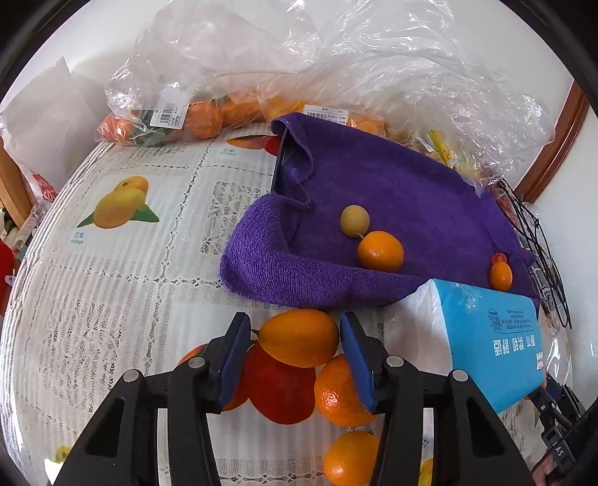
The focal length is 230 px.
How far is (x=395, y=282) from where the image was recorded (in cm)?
12.6

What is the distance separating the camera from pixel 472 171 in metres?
0.21

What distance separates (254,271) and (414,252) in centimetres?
14.5

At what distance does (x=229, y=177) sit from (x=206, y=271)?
9.9 centimetres

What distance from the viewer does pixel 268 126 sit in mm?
272

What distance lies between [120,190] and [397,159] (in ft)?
1.05

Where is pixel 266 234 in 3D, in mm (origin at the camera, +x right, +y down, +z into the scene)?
(-15, -14, 120)

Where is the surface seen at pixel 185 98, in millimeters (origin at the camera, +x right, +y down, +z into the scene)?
(-109, -161, 167)

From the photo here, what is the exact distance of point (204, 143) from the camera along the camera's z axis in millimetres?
220

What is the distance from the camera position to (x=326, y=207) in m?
0.19

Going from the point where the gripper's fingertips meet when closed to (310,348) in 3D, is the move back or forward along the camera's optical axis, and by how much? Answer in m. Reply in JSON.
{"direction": "back", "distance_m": 0.023}

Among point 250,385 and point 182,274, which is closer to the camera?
point 250,385

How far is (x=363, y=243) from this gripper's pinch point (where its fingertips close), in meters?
0.07

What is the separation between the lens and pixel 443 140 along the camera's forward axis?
247 millimetres

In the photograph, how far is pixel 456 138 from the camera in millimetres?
218

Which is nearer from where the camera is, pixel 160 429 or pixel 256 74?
pixel 160 429

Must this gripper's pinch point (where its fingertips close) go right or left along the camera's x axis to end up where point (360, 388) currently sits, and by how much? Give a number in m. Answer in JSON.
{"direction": "right", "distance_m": 0.025}

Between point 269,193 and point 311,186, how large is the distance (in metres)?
0.08

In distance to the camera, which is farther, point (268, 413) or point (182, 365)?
point (268, 413)

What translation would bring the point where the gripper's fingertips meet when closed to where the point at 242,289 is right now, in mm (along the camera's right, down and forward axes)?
(-32, -17, 6)

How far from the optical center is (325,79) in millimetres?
195

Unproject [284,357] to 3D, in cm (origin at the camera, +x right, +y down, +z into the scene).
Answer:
(-0.5, 5.0, 11.0)

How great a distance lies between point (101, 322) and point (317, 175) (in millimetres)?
222

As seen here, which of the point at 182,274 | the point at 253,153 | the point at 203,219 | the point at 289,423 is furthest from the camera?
the point at 253,153

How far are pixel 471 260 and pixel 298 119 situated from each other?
25.3cm

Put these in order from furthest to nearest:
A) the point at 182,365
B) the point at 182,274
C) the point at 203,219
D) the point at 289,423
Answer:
1. the point at 203,219
2. the point at 182,274
3. the point at 289,423
4. the point at 182,365

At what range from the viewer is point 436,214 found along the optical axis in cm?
23.5
